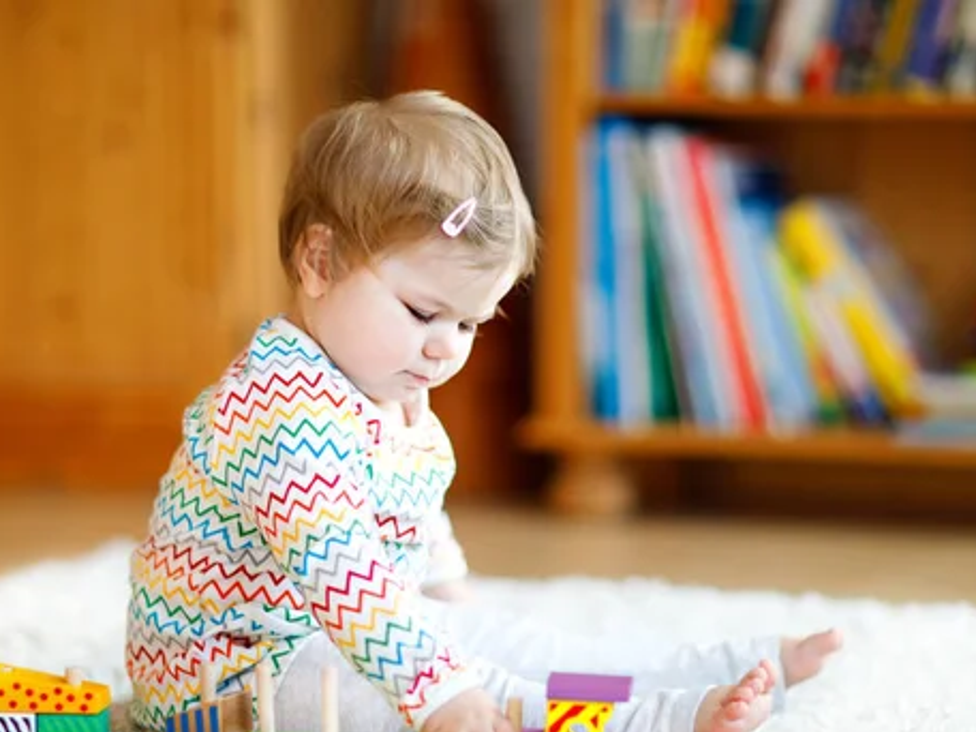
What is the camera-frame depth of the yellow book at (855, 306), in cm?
315.8
